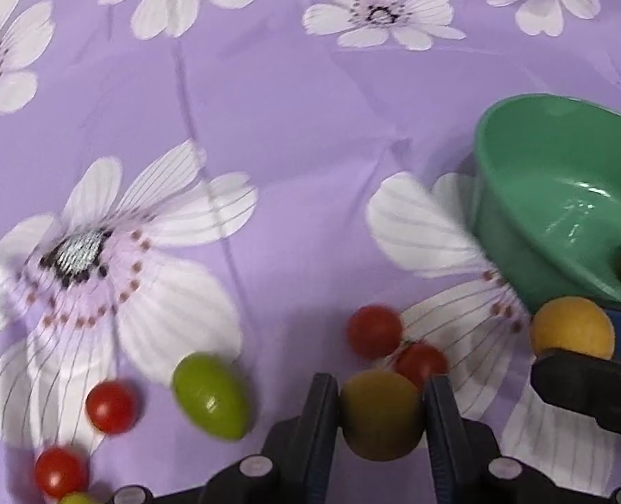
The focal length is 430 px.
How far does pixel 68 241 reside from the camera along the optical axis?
0.24 metres

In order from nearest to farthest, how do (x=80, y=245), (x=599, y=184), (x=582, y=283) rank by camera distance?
(x=582, y=283) < (x=80, y=245) < (x=599, y=184)

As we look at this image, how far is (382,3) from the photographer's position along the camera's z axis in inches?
21.94

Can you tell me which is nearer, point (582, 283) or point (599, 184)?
point (582, 283)

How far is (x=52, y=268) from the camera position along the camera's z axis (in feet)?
0.75

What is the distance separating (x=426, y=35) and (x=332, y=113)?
27.3 cm

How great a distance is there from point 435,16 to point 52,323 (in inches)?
25.05

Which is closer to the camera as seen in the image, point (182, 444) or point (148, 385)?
point (182, 444)

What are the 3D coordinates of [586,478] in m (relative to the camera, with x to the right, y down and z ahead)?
(0.121, 0.104, 0.141)

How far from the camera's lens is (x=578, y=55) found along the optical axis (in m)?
0.55

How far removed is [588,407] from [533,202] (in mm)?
228

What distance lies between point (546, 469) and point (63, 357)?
26.9cm

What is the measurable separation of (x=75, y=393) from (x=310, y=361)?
0.455 feet

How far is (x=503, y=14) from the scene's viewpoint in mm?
576

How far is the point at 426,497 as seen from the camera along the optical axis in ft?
0.54

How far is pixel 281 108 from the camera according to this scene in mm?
370

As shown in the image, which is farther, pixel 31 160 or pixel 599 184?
pixel 31 160

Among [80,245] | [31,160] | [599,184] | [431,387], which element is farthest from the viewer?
[31,160]

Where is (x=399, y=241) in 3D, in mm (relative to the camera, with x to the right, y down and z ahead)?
(52, -6, 244)

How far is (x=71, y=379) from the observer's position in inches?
8.25

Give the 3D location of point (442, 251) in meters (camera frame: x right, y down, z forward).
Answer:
(0.074, -0.001, 0.229)

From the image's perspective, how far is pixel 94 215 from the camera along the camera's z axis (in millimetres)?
288

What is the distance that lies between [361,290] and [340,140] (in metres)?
0.14
